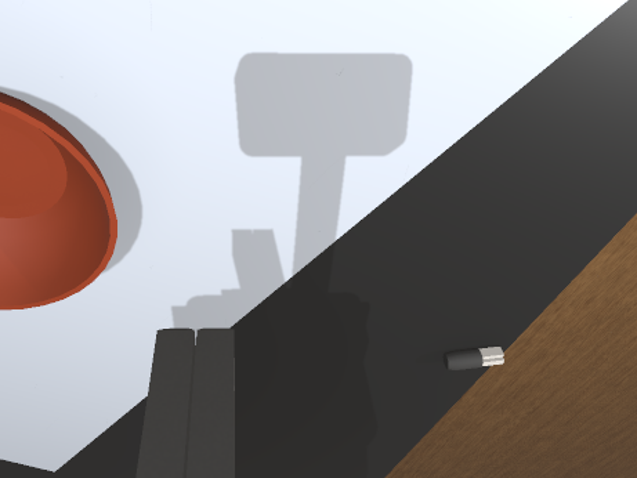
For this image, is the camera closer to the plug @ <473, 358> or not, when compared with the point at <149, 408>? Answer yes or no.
No.

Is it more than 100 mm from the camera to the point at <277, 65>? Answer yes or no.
Yes.

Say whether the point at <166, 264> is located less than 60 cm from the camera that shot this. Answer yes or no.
Yes.

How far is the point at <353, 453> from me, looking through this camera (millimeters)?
491 mm.

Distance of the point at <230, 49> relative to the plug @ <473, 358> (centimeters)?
27.9 cm.

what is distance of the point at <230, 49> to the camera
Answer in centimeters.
20.5 cm.

